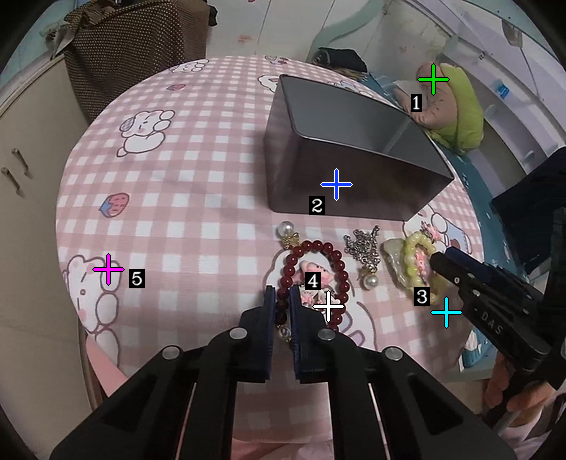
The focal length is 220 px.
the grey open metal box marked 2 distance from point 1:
1615 mm
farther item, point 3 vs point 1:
Point 1
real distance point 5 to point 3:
279 mm
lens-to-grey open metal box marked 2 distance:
138 mm
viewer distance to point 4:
134 mm
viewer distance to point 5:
109 mm
